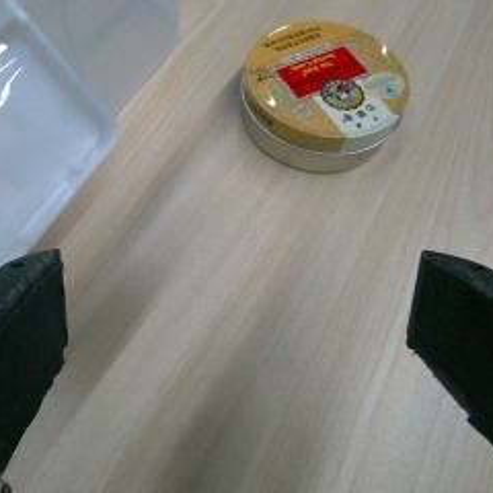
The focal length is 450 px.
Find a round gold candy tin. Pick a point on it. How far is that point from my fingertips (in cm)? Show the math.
Where the fingertips would meet: pixel (237, 276), depth ≈ 11.4 cm
Round gold candy tin: pixel (325, 77), depth ≈ 18.8 cm
Ahead = object depth − fingertip depth = 18.8 − 11.4 = 7.4 cm
Right of the fingertips ≈ 4.4 cm
Down from the fingertips ≈ -7.9 cm
Distance = √(ahead² + right² + down²) = √(7.4² + 4.4² + (-7.9)²) = 11.7 cm
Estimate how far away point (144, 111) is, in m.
0.208
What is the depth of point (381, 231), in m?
0.183
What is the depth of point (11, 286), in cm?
7.8
